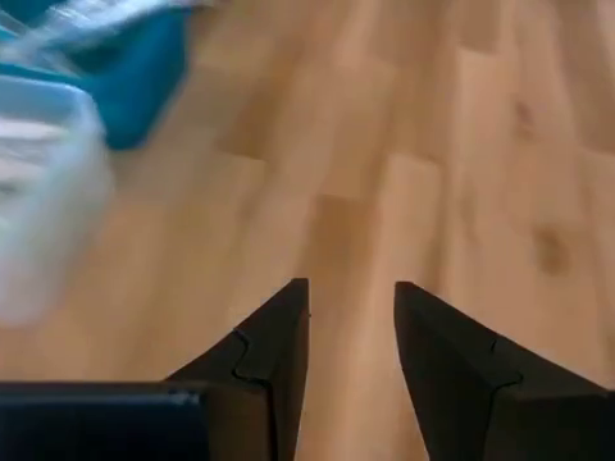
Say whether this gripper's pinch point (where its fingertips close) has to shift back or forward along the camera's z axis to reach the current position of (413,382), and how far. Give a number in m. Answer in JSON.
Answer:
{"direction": "back", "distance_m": 0.020}

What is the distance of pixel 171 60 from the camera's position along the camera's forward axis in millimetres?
311

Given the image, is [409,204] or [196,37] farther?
[196,37]

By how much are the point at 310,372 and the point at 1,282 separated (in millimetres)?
153

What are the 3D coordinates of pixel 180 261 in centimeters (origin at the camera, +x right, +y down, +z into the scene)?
(-7.7, 1.9, 25.4)

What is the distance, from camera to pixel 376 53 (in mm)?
377

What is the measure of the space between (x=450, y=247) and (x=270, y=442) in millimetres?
225

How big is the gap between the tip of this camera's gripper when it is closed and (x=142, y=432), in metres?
0.079

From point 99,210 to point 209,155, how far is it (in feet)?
0.273

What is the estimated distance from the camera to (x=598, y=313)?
0.780 feet

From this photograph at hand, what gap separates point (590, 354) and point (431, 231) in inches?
4.38

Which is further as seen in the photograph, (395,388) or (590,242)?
(590,242)

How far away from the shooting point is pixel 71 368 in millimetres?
217

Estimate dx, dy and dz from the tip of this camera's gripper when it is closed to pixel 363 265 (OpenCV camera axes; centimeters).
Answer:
(2.2, 0.1, 14.5)

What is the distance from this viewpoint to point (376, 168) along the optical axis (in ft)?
0.980

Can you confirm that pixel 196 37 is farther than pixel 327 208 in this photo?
Yes

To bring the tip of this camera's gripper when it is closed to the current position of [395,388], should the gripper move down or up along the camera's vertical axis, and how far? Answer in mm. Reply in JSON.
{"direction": "down", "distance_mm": 62}

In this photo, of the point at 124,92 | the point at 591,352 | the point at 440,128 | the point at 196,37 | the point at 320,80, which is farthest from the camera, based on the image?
the point at 196,37

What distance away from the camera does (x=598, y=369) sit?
8.65 inches

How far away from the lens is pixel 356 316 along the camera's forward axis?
23.5cm

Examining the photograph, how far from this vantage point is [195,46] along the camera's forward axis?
376 millimetres

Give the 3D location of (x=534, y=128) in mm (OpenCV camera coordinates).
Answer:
(181, -81, 325)

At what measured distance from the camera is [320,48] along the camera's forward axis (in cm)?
37.9

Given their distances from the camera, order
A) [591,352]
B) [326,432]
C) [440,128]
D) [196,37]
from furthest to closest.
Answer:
1. [196,37]
2. [440,128]
3. [591,352]
4. [326,432]

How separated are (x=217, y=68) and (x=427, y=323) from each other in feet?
1.101

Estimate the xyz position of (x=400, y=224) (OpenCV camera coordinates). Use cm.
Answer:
(6.1, -0.4, 27.1)
